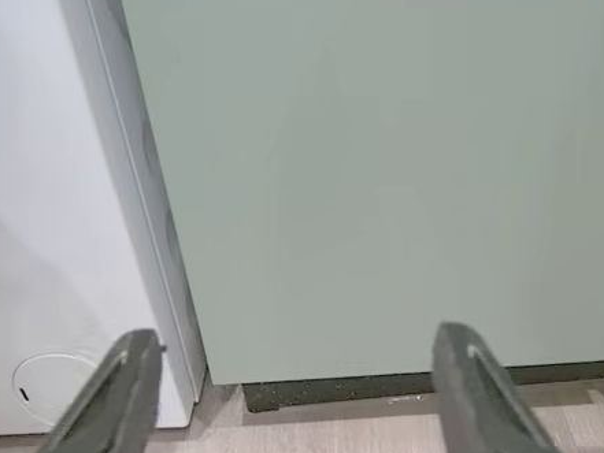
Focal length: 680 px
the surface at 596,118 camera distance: 52.7 cm
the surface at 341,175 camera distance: 55.2 cm
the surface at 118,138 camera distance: 53.9 cm
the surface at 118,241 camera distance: 58.1 cm
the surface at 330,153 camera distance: 54.0 cm
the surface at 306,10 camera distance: 47.7 cm
